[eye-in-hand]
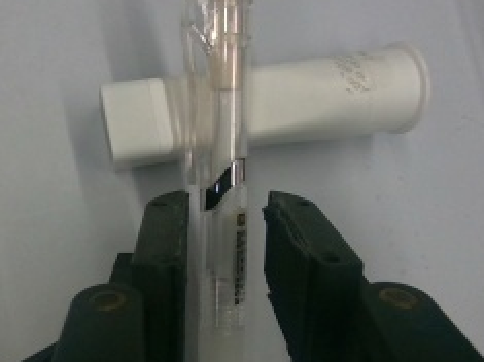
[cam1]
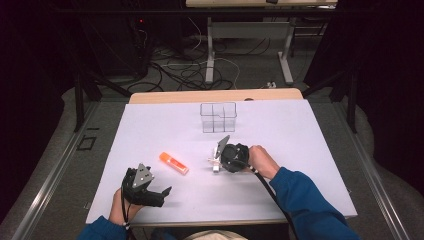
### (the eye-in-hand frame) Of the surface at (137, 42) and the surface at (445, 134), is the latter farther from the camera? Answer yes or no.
yes

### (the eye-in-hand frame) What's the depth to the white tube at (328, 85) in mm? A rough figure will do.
From the lens, the white tube at (328, 85) is about 123 millimetres away.

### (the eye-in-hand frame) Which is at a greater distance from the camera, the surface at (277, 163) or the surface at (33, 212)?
Of the surface at (277, 163) and the surface at (33, 212), the one sitting further away is the surface at (277, 163).

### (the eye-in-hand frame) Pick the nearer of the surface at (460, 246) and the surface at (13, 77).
Measured from the camera, the closer of the surface at (460, 246) and the surface at (13, 77) is the surface at (13, 77).

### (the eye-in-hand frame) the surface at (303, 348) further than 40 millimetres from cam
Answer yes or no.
yes

